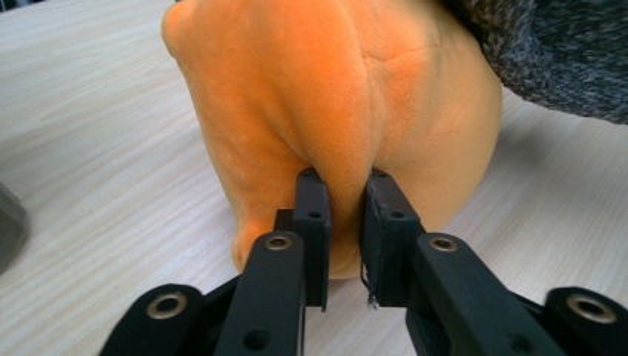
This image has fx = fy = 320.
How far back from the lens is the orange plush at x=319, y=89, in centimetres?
~8 centimetres

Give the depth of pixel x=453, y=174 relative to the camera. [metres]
~0.11 metres

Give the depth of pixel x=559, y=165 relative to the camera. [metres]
~0.20 metres

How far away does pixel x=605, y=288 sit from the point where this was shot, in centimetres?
~15 centimetres

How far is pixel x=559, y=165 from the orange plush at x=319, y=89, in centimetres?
~19 centimetres

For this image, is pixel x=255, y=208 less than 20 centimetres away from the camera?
yes

